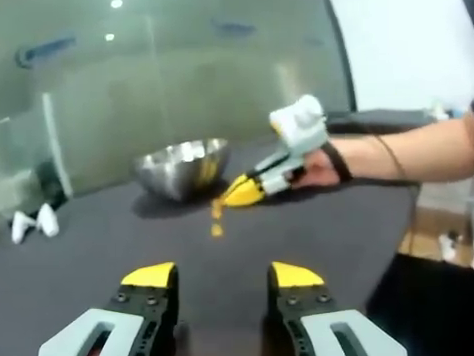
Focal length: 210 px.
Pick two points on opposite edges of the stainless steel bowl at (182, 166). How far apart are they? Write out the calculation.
Real size ≈ 15.8 cm
Opposite edges: (139, 182), (226, 162)
Size in the image = √((226 - 139)² + (182 - 162)²) = 89 px
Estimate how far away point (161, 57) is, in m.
0.68
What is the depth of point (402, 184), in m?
0.26
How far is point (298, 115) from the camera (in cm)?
27.7
